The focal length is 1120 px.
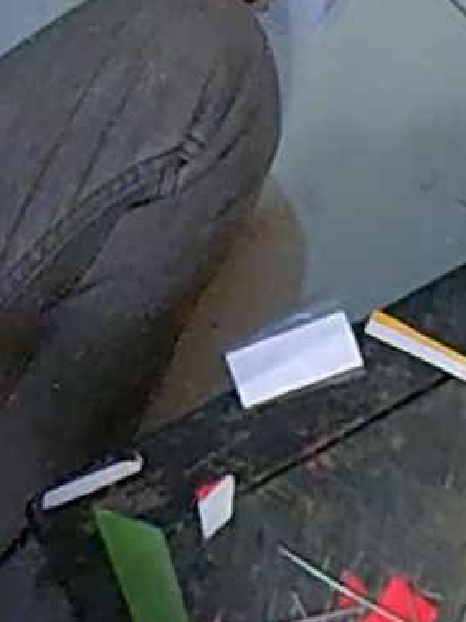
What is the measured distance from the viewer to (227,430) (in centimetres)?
40.2

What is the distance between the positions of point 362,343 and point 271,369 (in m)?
0.034

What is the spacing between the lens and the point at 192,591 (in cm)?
38.6

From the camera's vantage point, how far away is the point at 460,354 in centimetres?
40.9

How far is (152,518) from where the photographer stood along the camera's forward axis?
1.288ft

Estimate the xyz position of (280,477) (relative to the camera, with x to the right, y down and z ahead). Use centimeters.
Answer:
(1.6, 5.6, 39.8)

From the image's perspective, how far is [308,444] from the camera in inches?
15.82

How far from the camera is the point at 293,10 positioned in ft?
2.247

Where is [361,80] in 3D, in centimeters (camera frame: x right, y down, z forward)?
(7.9, -14.2, 68.0)

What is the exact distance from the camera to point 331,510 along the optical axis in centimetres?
39.5

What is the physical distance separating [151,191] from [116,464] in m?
0.165

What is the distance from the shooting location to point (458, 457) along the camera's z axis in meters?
0.401

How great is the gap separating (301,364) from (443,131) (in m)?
0.312

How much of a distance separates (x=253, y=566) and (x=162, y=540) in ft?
0.103

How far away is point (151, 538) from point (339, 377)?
3.34 inches

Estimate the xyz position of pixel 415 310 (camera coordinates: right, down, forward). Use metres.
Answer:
(0.067, -0.001, 0.414)

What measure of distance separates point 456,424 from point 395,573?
5.5 cm

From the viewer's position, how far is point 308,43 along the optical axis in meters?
0.685
